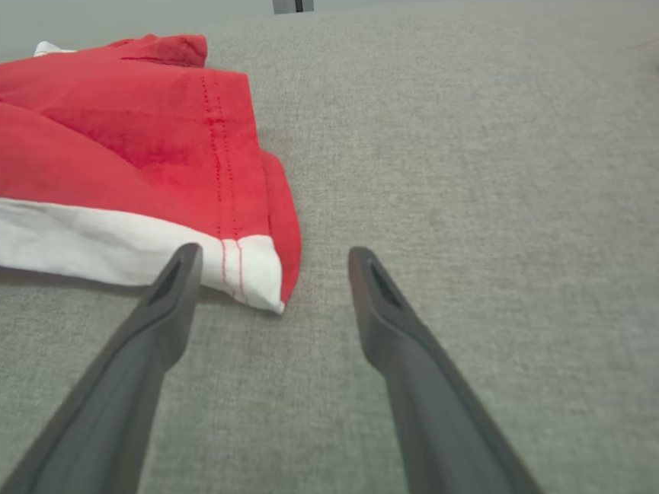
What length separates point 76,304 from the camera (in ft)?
0.41

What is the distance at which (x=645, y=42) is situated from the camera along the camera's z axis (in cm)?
23.2

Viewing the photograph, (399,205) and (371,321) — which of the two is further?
(399,205)

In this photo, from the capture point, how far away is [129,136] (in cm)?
13.4

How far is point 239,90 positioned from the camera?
14.5cm

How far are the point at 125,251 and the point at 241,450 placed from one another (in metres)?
0.07

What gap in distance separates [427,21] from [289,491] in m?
0.29

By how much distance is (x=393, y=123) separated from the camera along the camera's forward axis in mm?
181

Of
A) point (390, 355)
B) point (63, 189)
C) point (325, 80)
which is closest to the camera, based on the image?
point (390, 355)

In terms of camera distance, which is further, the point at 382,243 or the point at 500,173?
the point at 500,173

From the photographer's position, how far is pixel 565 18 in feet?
0.86

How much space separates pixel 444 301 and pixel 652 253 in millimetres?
72

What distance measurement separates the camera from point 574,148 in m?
0.17

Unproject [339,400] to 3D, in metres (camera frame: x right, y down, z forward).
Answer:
(0.002, 0.043, 0.108)

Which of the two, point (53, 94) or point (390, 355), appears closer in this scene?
point (390, 355)

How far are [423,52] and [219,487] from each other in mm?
242

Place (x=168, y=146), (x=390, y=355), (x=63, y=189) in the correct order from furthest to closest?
(x=168, y=146)
(x=63, y=189)
(x=390, y=355)

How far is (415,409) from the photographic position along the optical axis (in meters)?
0.07

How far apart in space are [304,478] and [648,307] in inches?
4.46

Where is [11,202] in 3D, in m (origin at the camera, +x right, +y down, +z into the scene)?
(-0.110, -0.015, 0.113)

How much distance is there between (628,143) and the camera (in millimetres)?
169

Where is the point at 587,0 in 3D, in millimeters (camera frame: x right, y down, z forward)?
(193, -185, 291)

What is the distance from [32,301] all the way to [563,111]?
0.24m
